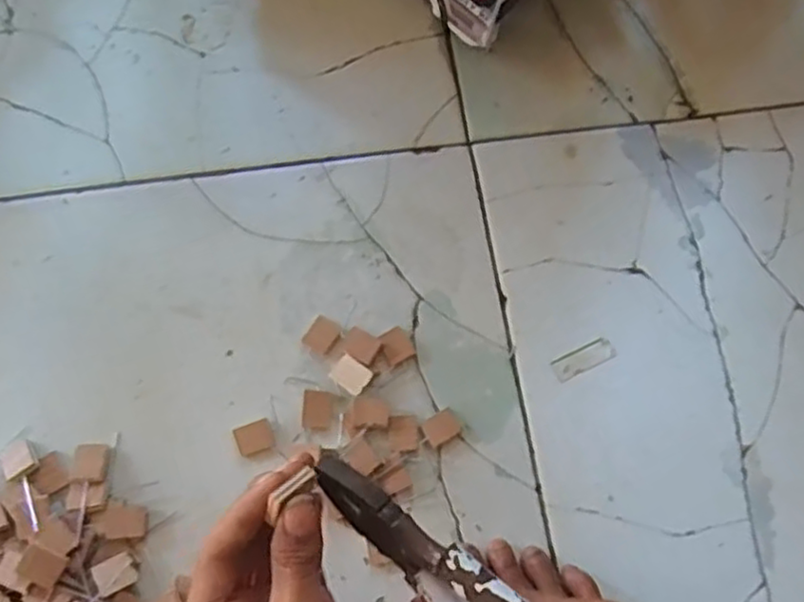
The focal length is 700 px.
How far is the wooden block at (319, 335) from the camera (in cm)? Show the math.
Opposite edges: (332, 320), (311, 351)
Physical span ≈ 2.6 cm
Span in the image = √((332 − 311)² + (351 − 320)²) = 37 px
Depth = focal length × physical span / span in the image = 700 × 2.6 / 37 = 49.2 cm
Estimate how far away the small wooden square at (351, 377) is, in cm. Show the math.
Opposite edges: (335, 362), (366, 386)
Physical span ≈ 2.6 cm
Span in the image = √((366 − 335)² + (386 − 362)²) = 39 px
Depth = focal length × physical span / span in the image = 700 × 2.6 / 39 = 46.7 cm
